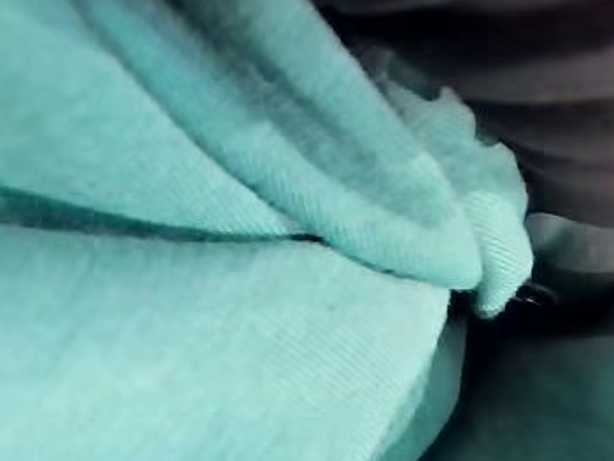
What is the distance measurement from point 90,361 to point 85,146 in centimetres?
2.9

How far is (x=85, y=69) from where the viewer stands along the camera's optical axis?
0.07 meters

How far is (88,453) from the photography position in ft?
0.24

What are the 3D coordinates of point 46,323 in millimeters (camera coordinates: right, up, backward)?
(-33, -12, -67)

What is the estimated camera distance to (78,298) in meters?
0.07

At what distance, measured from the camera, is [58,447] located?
0.07 meters

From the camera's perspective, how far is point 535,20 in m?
0.07

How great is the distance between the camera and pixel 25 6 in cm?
6.5

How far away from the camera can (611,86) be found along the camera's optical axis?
7.7 cm

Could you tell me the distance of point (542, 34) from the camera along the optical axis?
2.90 inches

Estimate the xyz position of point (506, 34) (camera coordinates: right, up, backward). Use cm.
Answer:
(2.9, 2.8, -7.6)

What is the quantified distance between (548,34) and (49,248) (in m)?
0.07

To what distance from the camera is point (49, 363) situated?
0.221ft

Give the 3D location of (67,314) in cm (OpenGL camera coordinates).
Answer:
(-3.1, -1.1, -6.8)

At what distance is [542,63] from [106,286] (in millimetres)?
68
